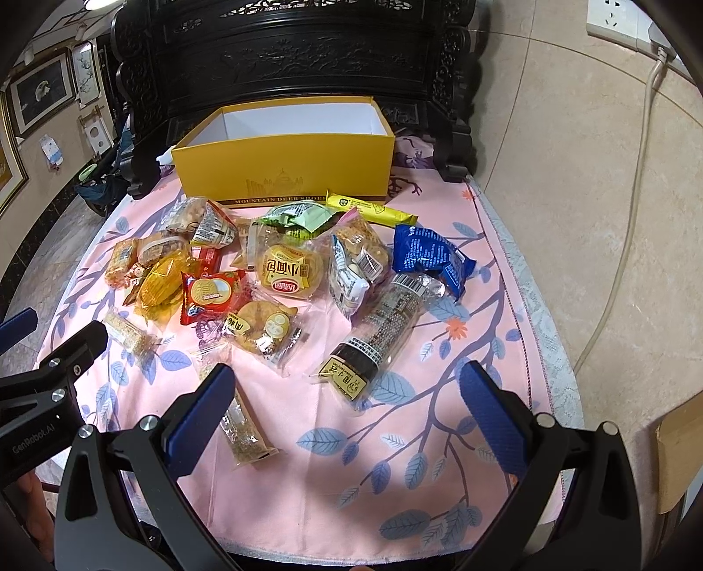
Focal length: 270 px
<question>What's the camera's distance to pixel (320, 303) (mm)? Number only.</question>
<answer>297</answer>
<question>How far back from the lens is pixel (196, 168) (mm)? Number only.</question>
<answer>324</answer>
<question>Which is farther away in this picture, pixel (258, 126) or pixel (396, 453)?</question>
<answer>pixel (258, 126)</answer>
